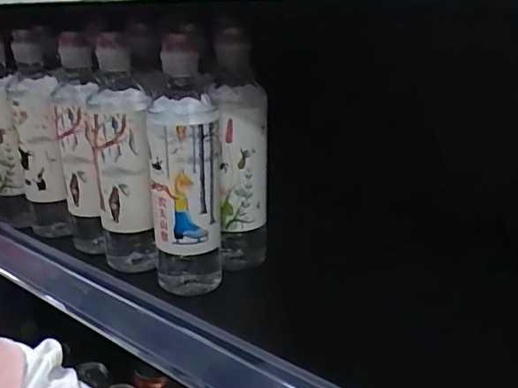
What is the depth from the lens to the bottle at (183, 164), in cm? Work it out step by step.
Opposite edges: (177, 33), (190, 297)
Real size across the line of sight ≈ 24.4 cm
Size in the image = √((190 - 177)² + (297 - 33)²) = 264 px
Focal length ≈ 540 px
Distance = focal length × real size / size in the image = 540 × 24.4 / 264 = 49.9 cm
